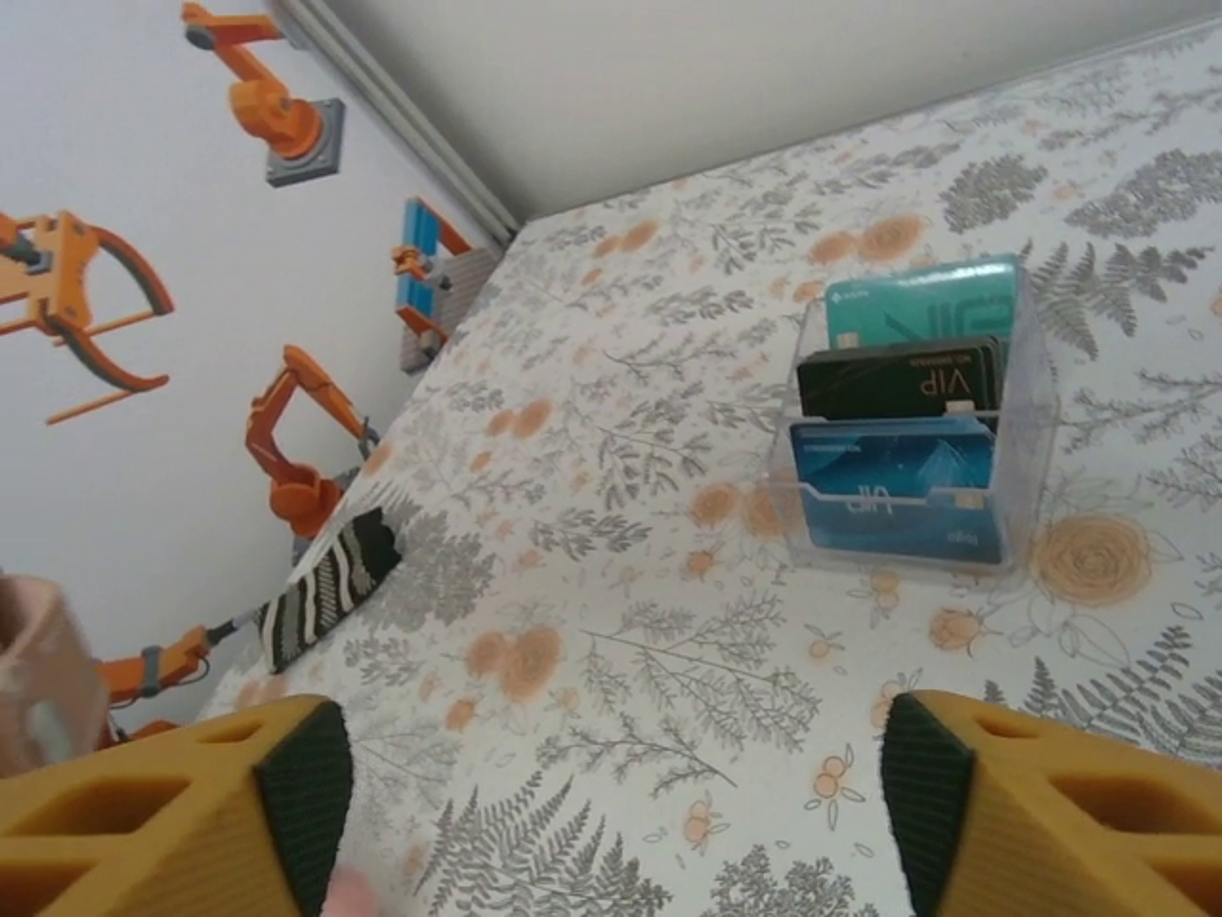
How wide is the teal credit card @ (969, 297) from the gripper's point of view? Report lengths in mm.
32 mm
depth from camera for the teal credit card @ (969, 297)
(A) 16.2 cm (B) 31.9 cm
(B) 31.9 cm
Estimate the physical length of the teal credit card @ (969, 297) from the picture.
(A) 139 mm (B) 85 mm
(B) 85 mm
